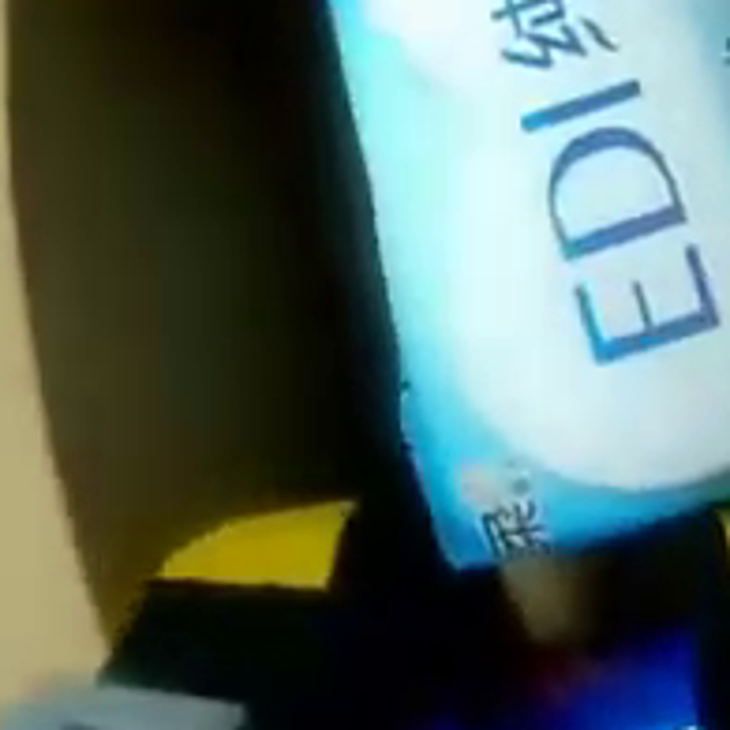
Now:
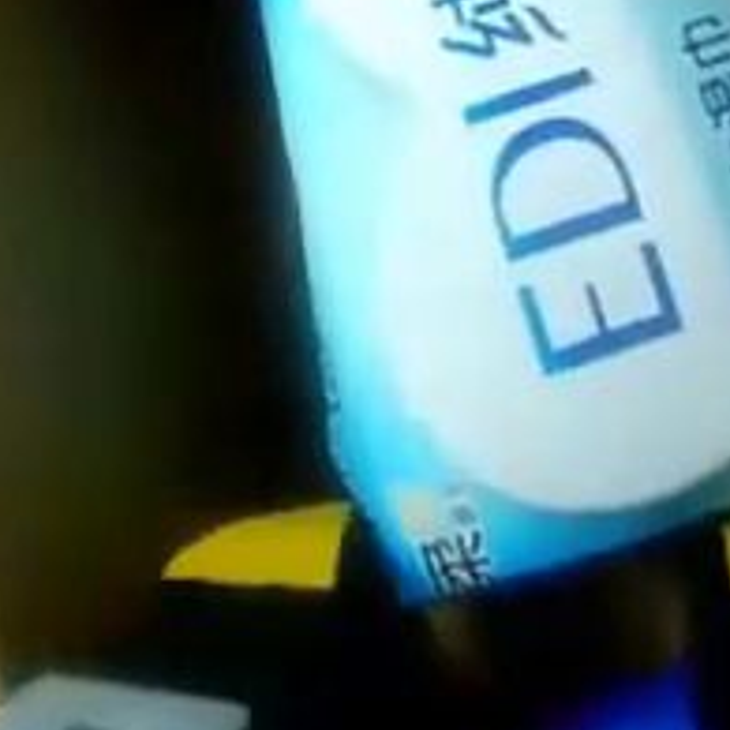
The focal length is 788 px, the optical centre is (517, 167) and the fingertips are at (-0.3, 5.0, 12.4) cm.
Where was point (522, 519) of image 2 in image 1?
[573, 493]
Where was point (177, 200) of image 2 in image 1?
[258, 191]
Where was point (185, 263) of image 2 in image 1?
[267, 250]
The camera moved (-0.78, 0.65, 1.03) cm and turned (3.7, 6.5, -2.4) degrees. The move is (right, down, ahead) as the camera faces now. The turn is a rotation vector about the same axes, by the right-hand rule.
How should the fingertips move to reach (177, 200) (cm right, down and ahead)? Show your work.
Match in image 1: (258, 191)
Lens distortion: large, but it has little effect on this depth
Corrected for the turn = (258, 191) rotated by (-3.7, -6.5, 2.4) degrees = (152, 231)
Disparity in y = 231 - 200 = 31 px
Pixels from centre = 231 - 167 = 64 px
Depth = (focal length × move down - pixels from centre × move ahead) / disparity = (788 × 0.65 - 64 × 1.03) / 31 = (512.2 - 65.92) / 31 = 446.28 / 31 = 14.4 cm
Right of the camera ≈ -6.7 cm
Down from the camera ≈ 0.6 cm
Offset = (right, down, depth) - fingertips = (-6.7, 0.6, 14.4) - (-0.3, 5.0, 12.4) = (-6.4, -4.4, 2.0) cm
If I closed now, would that point be between the fingertips? no
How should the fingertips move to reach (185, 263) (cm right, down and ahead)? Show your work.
Match in image 1: (267, 250)
Lens distortion: too large to triangulate
Estimated depth ≈ 13.2 cm
Right of the camera ≈ -6.0 cm
Down from the camera ≈ 1.7 cm
Offset = (right, down, depth) - fingertips = (-6.0, 1.7, 13.2) - (-0.3, 5.0, 12.4) = (-5.7, -3.3, 0.8) cm
If I closed now, would that point be between the fingertips? no
